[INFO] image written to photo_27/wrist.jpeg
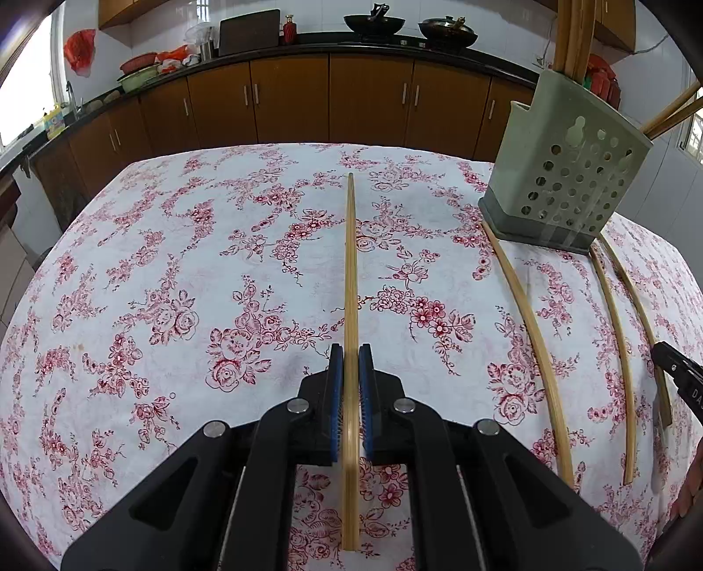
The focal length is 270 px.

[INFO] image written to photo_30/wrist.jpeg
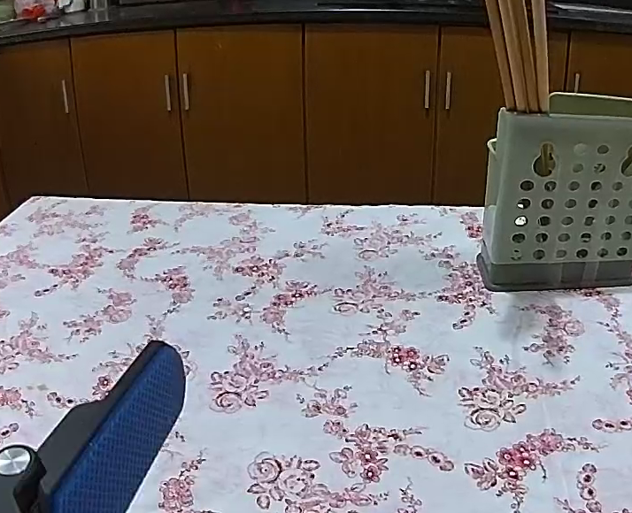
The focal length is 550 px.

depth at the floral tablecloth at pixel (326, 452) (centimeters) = 27.8
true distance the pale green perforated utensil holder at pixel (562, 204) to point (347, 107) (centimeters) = 120.6
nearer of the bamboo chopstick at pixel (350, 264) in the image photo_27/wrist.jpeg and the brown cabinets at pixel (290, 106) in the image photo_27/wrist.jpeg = bamboo chopstick
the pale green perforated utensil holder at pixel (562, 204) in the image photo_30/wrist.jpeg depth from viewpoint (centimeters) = 36.5
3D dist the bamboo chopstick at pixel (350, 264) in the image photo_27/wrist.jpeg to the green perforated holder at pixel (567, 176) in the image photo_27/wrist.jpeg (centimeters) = 17.8
